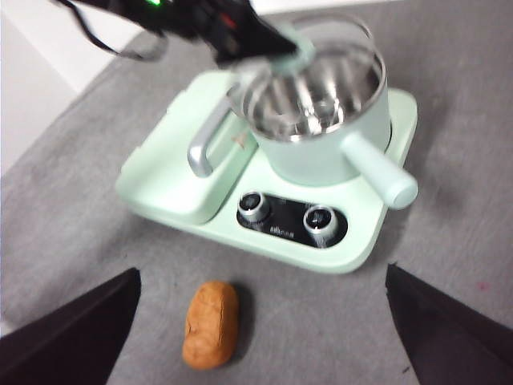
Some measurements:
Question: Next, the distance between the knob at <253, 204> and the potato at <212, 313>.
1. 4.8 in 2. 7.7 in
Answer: 1

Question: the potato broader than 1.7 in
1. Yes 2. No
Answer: 1

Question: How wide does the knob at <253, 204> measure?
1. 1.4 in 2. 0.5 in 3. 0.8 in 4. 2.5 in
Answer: 1

